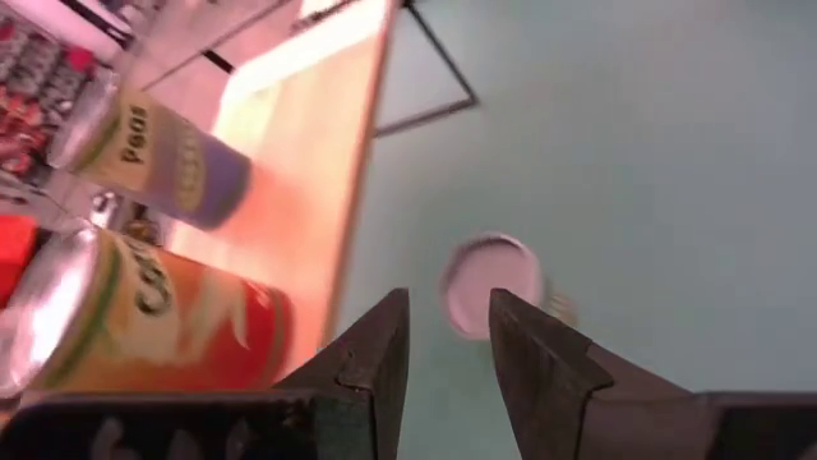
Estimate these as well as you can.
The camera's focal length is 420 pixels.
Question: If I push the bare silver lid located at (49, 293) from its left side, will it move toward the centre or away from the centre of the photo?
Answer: toward the centre

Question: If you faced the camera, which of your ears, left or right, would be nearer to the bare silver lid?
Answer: right

